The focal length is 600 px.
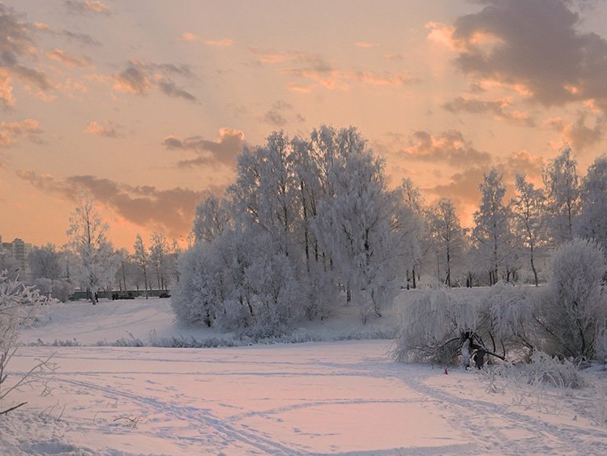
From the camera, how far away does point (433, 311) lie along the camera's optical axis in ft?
56.7

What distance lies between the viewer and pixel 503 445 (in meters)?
7.71

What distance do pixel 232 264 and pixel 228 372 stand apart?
20.3m

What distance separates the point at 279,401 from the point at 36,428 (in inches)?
177

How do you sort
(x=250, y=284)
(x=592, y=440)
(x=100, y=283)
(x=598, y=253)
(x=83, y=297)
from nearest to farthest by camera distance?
(x=592, y=440) → (x=598, y=253) → (x=250, y=284) → (x=100, y=283) → (x=83, y=297)

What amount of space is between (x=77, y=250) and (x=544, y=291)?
44681mm

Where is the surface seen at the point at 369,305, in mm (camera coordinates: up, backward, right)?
(-4423, -34243, 3753)

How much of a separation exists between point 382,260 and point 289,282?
17.8ft

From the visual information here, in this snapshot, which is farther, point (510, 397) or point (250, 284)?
point (250, 284)

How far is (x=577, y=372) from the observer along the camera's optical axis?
13895 millimetres

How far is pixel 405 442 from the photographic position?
25.7 feet

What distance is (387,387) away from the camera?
13.0m

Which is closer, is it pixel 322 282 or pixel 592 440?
pixel 592 440

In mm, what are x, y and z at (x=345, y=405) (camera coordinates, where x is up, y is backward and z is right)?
(-3173, -10717, 757)

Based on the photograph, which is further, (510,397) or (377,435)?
(510,397)

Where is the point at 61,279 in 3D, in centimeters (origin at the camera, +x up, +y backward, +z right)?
(-576, -6746, -2700)

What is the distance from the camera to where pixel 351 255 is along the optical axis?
35.1 m

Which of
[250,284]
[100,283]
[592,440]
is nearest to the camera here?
[592,440]

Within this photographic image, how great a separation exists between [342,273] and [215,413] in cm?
2571

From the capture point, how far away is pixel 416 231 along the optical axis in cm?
3573

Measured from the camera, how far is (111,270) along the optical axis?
54080 mm

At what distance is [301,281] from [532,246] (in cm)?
2136

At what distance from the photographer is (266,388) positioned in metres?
12.7
